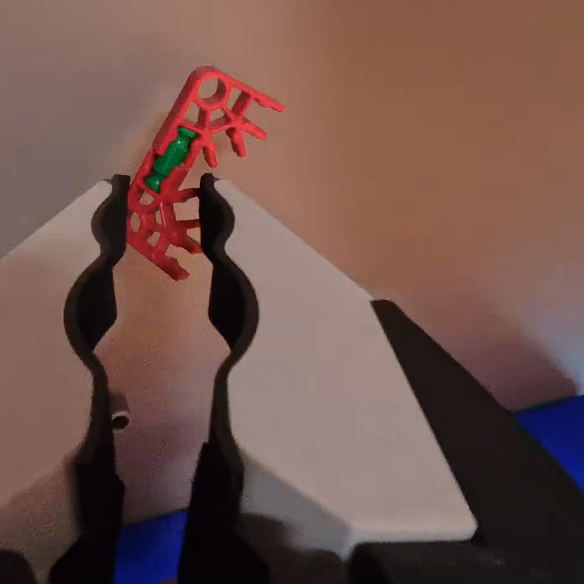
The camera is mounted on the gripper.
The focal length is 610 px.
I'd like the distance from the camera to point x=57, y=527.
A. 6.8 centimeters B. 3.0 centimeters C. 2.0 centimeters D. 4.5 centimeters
A.
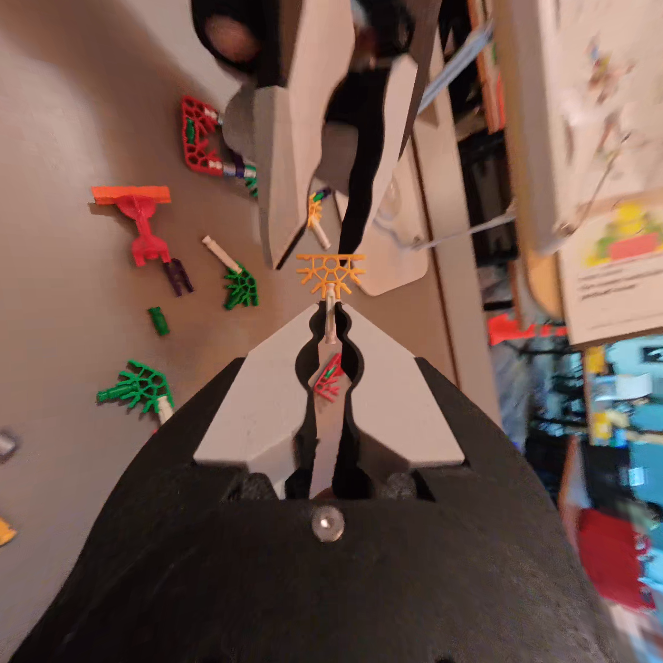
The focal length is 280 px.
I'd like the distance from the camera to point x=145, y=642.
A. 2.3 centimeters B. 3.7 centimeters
B.
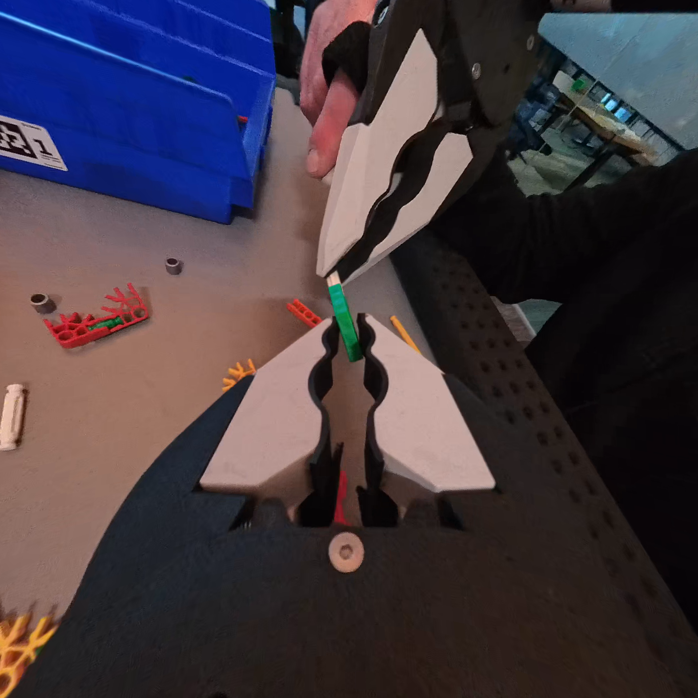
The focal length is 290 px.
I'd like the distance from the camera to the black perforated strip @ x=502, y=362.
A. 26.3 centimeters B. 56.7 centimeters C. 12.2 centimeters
A.
